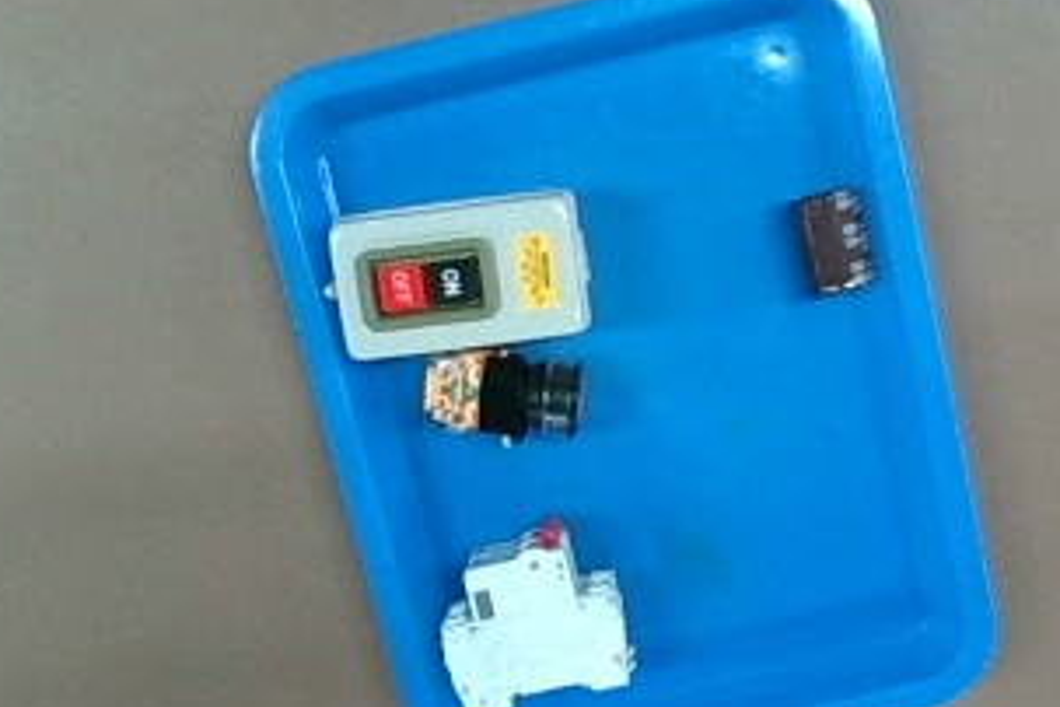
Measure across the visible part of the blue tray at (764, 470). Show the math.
Physical size ≈ 26.2 cm
Opposite edges: (334, 456), (932, 311)
Apparent size = √((932 - 334)² + (456 - 311)²) = 615 px
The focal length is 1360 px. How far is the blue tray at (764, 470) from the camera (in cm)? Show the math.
Distance = focal length × physical size / apparent size = 1360 × 26.2 / 615 = 57.9 cm
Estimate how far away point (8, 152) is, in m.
0.58
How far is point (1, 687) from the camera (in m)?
0.63
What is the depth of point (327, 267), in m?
0.57
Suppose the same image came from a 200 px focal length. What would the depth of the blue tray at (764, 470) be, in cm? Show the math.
Distance = focal length × physical size / apparent size = 200 × 26.2 / 615 = 8.5 cm
